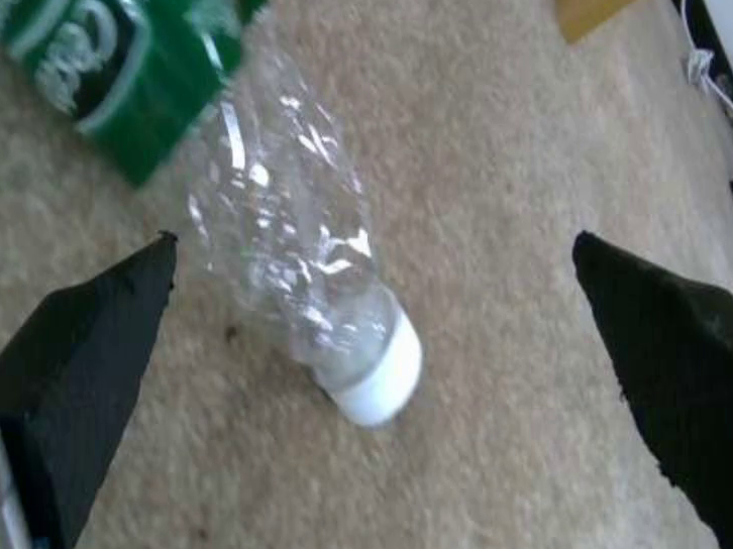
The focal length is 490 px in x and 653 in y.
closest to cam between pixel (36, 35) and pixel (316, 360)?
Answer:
pixel (36, 35)
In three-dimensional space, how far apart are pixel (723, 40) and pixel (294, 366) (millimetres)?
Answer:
1551
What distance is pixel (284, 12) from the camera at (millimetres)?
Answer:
222
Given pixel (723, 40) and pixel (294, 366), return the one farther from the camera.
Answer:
pixel (723, 40)
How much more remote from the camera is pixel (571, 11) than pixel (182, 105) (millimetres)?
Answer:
356
